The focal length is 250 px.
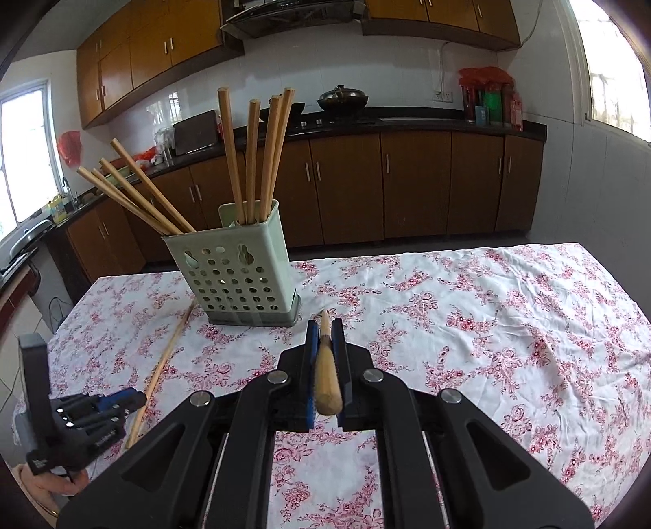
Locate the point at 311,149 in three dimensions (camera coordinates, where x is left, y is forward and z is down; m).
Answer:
(0.075, 1.245, -0.612)

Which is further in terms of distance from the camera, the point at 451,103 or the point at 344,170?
the point at 451,103

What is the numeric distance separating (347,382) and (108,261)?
200.7 centimetres

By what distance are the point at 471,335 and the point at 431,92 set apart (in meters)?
1.903

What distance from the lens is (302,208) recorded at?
1.443m

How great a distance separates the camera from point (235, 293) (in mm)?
280

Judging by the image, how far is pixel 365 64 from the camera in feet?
4.467

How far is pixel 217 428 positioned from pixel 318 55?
2010mm

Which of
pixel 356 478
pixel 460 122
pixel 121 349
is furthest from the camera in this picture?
pixel 460 122

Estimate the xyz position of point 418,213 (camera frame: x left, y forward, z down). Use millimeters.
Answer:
(-565, 1421, -303)

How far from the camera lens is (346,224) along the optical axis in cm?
149.4

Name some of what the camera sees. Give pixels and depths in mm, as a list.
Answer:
- pale green perforated holder [236,273]: 259 mm

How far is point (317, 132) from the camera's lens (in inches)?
46.94

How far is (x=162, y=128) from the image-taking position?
5.150 feet

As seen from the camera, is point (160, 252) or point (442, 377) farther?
point (160, 252)

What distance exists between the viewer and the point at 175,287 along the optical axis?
0.398 meters

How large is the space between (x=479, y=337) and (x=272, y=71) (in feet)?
6.529

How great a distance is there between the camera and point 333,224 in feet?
4.915
